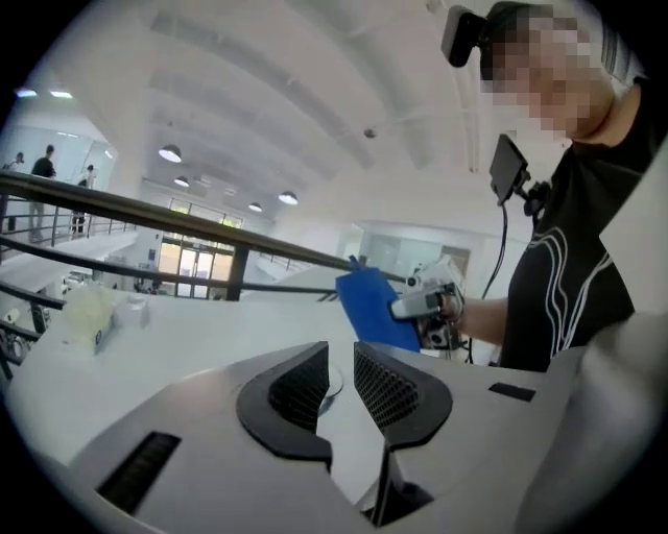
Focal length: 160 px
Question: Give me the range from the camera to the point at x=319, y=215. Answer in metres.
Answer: 5.287 metres.

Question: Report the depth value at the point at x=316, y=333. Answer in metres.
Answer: Estimated at 0.519 metres.

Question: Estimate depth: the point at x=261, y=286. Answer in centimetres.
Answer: That's 73.1 centimetres.

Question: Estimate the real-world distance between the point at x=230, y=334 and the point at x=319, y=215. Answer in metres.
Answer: Around 5.313 metres, point to point.

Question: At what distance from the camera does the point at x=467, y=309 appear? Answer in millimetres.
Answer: It's roughly 227 millimetres from the lens.

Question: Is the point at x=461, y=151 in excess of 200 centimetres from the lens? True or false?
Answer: True.

